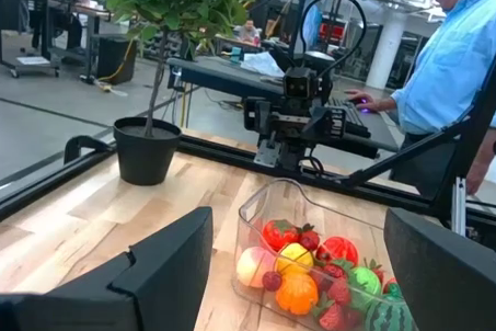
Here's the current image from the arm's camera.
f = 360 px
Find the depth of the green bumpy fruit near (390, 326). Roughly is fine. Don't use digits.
Three hundred sixty-six millimetres
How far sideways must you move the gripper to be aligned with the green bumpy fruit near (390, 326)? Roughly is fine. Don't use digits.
One hundred sixteen millimetres to the right
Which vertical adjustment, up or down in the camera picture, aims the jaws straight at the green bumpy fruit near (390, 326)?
Down
